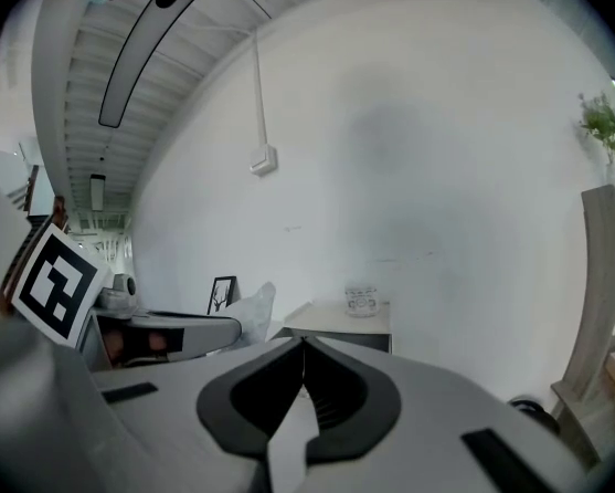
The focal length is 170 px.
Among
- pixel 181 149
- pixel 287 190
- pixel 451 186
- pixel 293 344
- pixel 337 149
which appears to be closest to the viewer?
pixel 293 344

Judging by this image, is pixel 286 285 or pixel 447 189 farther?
pixel 286 285

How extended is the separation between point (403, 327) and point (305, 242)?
1.187ft

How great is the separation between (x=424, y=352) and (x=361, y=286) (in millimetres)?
275

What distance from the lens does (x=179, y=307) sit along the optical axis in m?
0.994

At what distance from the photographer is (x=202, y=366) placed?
0.187 feet

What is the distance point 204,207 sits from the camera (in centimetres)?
75.9

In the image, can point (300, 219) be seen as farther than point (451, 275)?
Yes

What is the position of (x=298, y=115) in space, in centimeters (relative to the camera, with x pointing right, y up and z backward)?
(-2.8, 45.4, -49.5)

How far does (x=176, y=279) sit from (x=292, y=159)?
1125mm

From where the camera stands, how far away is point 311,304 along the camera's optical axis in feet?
1.551

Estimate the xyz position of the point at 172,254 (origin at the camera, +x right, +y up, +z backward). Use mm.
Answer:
(-963, -53, -994)

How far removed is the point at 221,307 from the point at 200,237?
1.334 ft

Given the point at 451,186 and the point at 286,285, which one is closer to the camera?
the point at 451,186

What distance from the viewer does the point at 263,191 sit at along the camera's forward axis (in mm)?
570

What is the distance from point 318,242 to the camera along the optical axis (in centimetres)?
48.1

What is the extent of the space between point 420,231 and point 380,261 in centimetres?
12.2

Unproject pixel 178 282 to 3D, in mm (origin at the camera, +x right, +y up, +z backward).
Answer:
(-900, -245, -968)

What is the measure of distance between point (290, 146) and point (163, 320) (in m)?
0.576

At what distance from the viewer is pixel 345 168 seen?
0.437 m

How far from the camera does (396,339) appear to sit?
1.245ft

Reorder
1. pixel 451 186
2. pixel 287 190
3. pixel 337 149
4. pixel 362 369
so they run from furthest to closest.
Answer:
pixel 287 190 → pixel 337 149 → pixel 451 186 → pixel 362 369

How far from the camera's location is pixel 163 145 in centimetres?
118.6
